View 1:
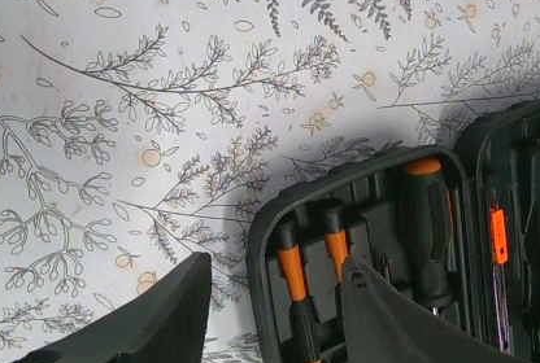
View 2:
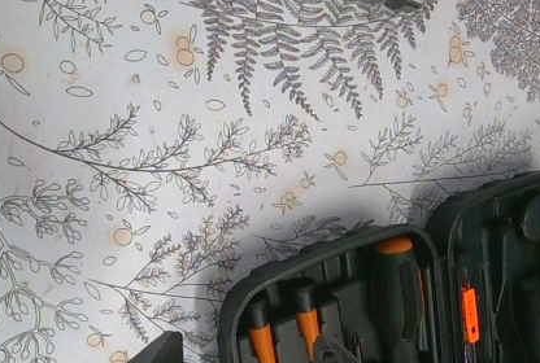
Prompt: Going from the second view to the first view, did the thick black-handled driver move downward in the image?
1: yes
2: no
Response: 2: no

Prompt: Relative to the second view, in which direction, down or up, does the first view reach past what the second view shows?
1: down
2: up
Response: 1: down

